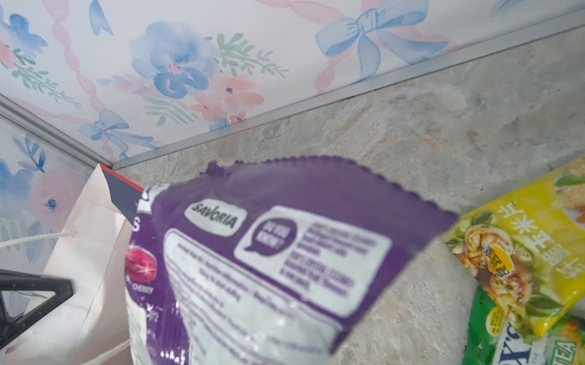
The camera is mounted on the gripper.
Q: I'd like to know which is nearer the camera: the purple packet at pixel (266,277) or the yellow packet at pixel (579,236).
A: the purple packet
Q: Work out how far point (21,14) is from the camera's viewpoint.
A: 45.9 centimetres
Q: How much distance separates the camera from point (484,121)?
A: 43.6 centimetres
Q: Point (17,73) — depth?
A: 55.4 centimetres
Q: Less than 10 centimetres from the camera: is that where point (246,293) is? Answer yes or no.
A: yes
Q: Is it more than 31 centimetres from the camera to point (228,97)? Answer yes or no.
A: yes
